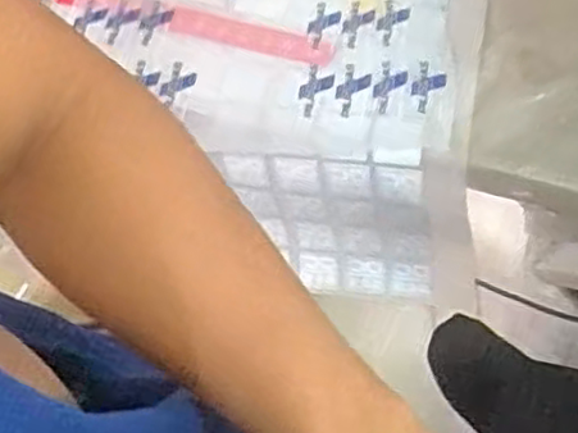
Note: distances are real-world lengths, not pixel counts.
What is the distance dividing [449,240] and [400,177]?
0.289 ft

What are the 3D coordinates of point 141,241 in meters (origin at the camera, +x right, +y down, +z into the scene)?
(-0.058, 0.010, 0.341)

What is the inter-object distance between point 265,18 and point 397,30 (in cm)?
11.5

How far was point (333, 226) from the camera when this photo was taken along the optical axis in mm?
725

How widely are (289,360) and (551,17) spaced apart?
0.47m

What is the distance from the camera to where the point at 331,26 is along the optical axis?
0.70m

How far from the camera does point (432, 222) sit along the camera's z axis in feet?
2.27

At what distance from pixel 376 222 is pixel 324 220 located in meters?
0.05

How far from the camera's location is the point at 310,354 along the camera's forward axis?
1.134ft

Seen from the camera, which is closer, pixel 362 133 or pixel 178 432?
pixel 178 432

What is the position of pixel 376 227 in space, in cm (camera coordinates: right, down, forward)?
(7.6, 0.9, 71.1)

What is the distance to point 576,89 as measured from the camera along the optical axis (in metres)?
0.64

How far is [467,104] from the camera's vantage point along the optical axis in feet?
2.09

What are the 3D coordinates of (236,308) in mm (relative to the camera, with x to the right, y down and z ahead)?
(-21, 37, 344)

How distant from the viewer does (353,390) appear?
34.6cm

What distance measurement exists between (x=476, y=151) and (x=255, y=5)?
0.781 feet

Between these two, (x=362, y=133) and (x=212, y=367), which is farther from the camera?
(x=362, y=133)

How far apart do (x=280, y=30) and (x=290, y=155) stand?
123 millimetres

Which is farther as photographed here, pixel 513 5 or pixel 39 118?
pixel 513 5

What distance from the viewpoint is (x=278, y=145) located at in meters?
0.66

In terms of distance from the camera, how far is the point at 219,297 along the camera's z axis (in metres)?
0.34
